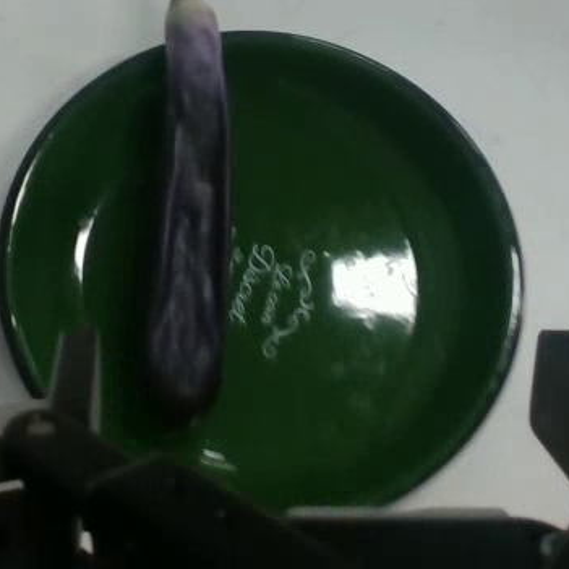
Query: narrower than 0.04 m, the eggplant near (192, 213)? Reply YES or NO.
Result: YES
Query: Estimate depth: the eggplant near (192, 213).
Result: around 41.0 cm
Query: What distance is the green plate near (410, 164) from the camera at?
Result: around 45.4 cm
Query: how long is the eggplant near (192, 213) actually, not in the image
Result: around 17.8 cm
